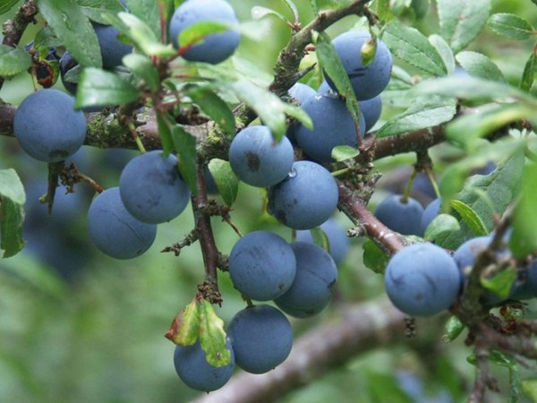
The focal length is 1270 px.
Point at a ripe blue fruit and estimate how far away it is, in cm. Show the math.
Pixel: (309, 281)
Opposite edges: (299, 317), (319, 246)
Size in the image = sqrt((319 - 299)**2 + (317 - 246)**2) = 74 px
Real size ~ 1.3 cm
Distance = focal length * real size / size in the image = 1270 * 1.3 / 74 = 22.3 cm
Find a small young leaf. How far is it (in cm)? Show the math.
Pixel: (421, 115)
Opposite edges: (377, 132), (456, 102)
Size in the image = sqrt((456 - 377)**2 + (132 - 102)**2) = 85 px
Real size ~ 1.5 cm
Distance = focal length * real size / size in the image = 1270 * 1.5 / 85 = 22.4 cm
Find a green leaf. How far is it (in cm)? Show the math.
Pixel: (470, 89)
Opposite edges: (414, 86), (532, 98)
Size in the image = sqrt((532 - 414)**2 + (98 - 86)**2) = 119 px
Real size ~ 1.7 cm
Distance = focal length * real size / size in the image = 1270 * 1.7 / 119 = 18.1 cm
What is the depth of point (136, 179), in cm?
20.8
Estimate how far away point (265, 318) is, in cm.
23.0
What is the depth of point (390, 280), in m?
0.20
